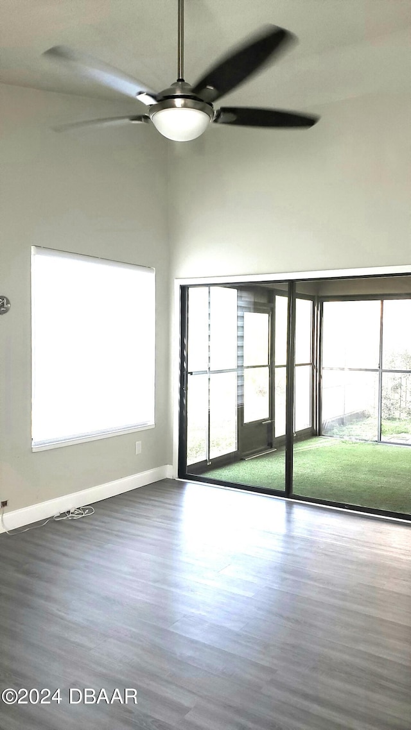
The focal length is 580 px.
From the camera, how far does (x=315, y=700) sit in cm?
226

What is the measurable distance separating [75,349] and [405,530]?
9.31 ft

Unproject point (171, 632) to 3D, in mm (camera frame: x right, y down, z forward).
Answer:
(-160, 1271, 2740)

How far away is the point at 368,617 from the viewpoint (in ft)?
9.56

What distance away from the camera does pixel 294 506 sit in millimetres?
4738

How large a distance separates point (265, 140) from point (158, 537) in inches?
132

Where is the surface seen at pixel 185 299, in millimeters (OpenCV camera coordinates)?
(-194, -630, 5531)

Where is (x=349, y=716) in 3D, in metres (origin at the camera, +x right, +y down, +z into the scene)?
(0.54, 1.32, 2.17)

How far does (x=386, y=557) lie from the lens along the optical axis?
3670 mm

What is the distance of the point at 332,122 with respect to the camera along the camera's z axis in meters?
4.54

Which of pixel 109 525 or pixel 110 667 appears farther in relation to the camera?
pixel 109 525

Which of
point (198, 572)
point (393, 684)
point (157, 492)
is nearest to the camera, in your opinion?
point (393, 684)

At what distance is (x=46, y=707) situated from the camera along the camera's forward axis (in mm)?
2217

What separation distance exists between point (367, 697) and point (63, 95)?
14.1 ft

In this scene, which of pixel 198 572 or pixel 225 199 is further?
pixel 225 199

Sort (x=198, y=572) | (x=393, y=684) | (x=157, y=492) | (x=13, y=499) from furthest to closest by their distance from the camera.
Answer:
(x=157, y=492)
(x=13, y=499)
(x=198, y=572)
(x=393, y=684)

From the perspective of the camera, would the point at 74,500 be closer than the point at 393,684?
No

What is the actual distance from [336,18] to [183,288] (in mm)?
2826

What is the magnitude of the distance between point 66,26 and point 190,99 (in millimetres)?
1095

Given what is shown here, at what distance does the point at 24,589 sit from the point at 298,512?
2213 millimetres

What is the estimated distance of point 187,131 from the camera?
2668 millimetres

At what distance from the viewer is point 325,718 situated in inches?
84.8

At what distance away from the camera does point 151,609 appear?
2961mm
